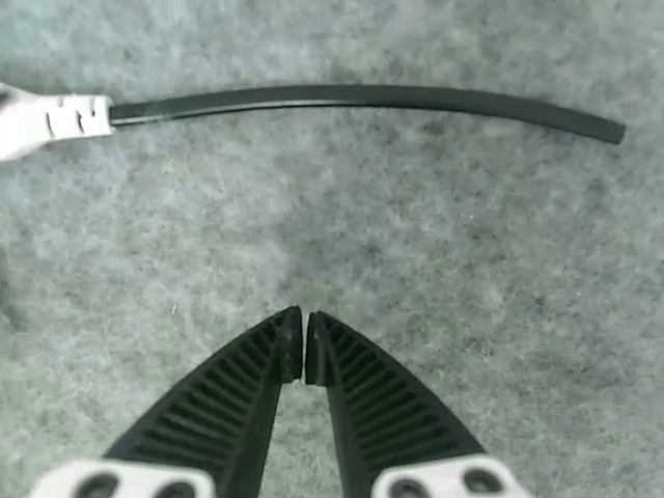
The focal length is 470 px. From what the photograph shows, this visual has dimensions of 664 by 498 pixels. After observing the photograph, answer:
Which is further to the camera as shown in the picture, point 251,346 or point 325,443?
point 325,443

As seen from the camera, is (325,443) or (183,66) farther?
(325,443)

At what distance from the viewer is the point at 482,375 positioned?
0.139 meters

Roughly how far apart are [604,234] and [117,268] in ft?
0.447

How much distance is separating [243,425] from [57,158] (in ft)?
0.293

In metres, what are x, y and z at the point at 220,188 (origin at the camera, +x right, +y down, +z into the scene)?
(-0.029, -0.015, 0.128)

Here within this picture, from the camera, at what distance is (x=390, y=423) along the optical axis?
3.47 inches

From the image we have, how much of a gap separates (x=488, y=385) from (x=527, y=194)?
5.7 cm

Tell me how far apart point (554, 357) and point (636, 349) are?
24 mm

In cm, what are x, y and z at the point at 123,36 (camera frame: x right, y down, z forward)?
(-5.2, -5.3, 12.0)

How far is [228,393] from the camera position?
0.094 metres

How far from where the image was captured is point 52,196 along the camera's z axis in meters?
0.129

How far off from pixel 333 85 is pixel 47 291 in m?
0.098

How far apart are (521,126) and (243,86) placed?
74mm

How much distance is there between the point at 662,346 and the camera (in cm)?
13.8

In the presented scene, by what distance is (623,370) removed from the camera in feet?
0.458

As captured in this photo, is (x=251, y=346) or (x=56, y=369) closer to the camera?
(x=251, y=346)

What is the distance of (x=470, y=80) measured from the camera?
0.123m

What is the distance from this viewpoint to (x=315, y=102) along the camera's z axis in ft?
0.397

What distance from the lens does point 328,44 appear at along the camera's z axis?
0.396 feet

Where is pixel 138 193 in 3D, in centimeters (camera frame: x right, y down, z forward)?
(-5.1, -1.4, 12.8)
